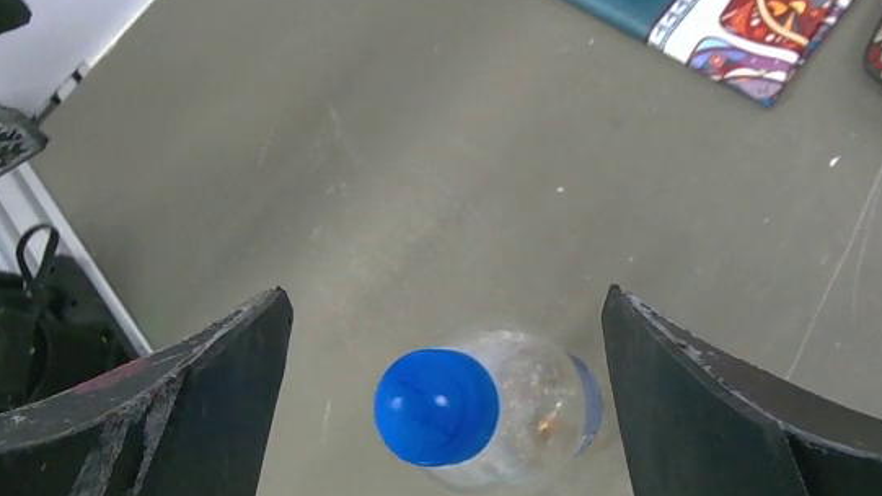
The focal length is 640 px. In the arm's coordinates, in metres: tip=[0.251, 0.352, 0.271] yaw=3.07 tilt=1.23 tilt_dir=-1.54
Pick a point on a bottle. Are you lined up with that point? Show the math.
Bottle: at (493, 408)
Going straight down, the gripper lands at: (516, 351)
Error right in the picture ~ 0.005 m, ignoring height (the point only appears left of the landing spot because of the viewpoint)
Error up in the picture ~ -0.023 m
Picture right, in the arm's axes = (cos(yaw), sin(yaw)) = (cos(3.07), sin(3.07)) = (-0.997, 0.072)
Picture up, in the arm's axes = (-sin(yaw), cos(yaw)) = (-0.072, -0.997)
Move = error right * picture right + error up * picture up = 0.005 * (-0.997, 0.072) + (-0.023) * (-0.072, -0.997) = (-0.003, 0.023) m
Target = tip + move = (0.251, 0.352) + (-0.003, 0.023) = (0.248, 0.375) m
Distance to move = sqrt((-0.003)**2 + 0.023**2) = 0.023 m
Lined up (within 0.02 m)? 0.023 >= 0.02, so no
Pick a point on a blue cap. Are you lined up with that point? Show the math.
Blue cap: at (436, 407)
Going straight down, the gripper lands at: (516, 351)
Error right in the picture ~ -0.007 m
Error up in the picture ~ -0.023 m
Picture right, in the arm's axes = (cos(yaw), sin(yaw)) = (cos(3.07), sin(3.07)) = (-0.997, 0.072)
Picture up, in the arm's axes = (-sin(yaw), cos(yaw)) = (-0.072, -0.997)
Move = error right * picture right + error up * picture up = -0.007 * (-0.997, 0.072) + (-0.023) * (-0.072, -0.997) = (0.009, 0.022) m
Target = tip + move = (0.251, 0.352) + (0.009, 0.022) = (0.260, 0.374) m
Distance to move = sqrt(0.009**2 + 0.022**2) = 0.024 m
Lined up (within 0.02 m)? 0.024 >= 0.02, so no
